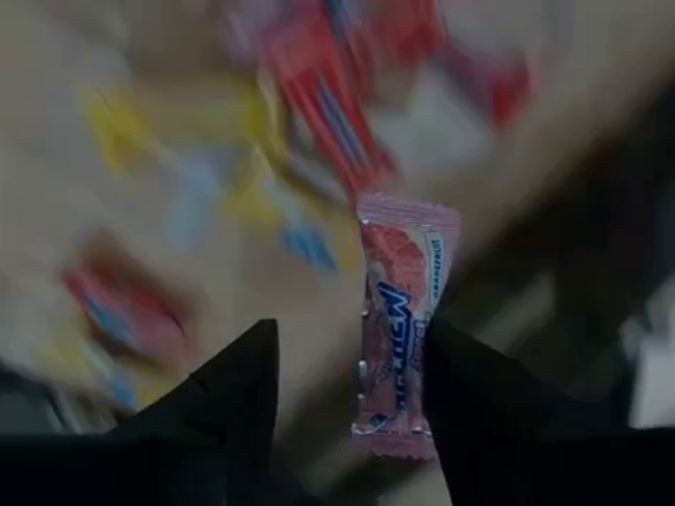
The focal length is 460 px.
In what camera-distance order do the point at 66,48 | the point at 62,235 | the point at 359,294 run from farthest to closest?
the point at 359,294, the point at 62,235, the point at 66,48

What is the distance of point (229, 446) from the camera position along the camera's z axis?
2.41 inches

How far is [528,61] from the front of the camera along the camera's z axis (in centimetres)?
15.6

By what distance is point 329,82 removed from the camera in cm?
13.8

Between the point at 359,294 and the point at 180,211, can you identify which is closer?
the point at 180,211

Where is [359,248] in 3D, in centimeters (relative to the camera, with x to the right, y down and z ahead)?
(0.8, -0.2, 18.0)

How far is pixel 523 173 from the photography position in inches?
7.02

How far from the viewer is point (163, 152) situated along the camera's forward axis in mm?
154

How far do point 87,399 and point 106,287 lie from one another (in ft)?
0.242

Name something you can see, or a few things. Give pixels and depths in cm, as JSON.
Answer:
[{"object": "pink-wrapped candy", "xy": [402, 325], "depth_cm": 9.6}]

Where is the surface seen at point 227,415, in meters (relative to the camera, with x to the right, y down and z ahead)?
(-0.015, 0.022, 0.061)

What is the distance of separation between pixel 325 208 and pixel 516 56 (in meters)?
0.079

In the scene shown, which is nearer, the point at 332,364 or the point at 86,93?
the point at 86,93

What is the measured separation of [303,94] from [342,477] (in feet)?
0.652

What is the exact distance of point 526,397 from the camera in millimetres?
68

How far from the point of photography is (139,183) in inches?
6.26

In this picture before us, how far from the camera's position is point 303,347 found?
21.1cm

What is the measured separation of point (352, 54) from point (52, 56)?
0.093m
